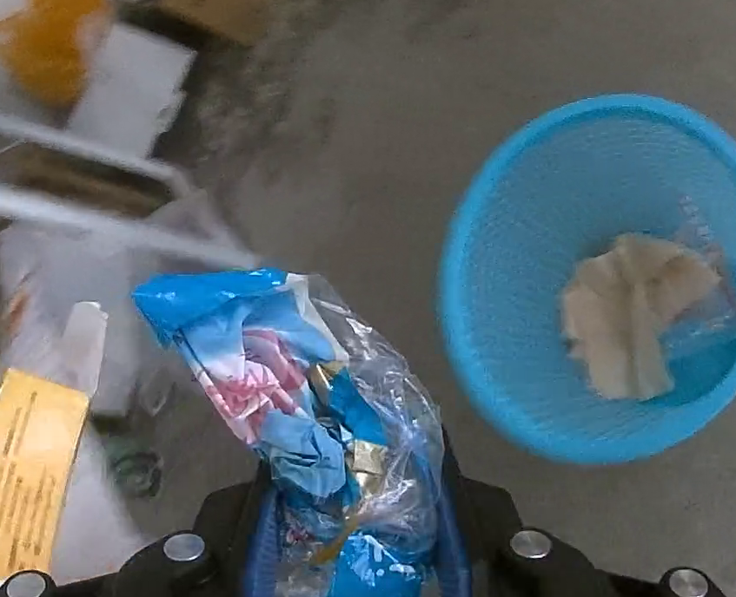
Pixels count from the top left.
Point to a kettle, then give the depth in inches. Not in frame
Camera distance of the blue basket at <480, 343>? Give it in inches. 15.5 inches
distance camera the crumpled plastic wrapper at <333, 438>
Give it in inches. 3.8 inches
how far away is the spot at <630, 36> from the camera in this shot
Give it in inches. 21.3 inches
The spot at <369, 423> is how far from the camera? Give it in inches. 4.0 inches
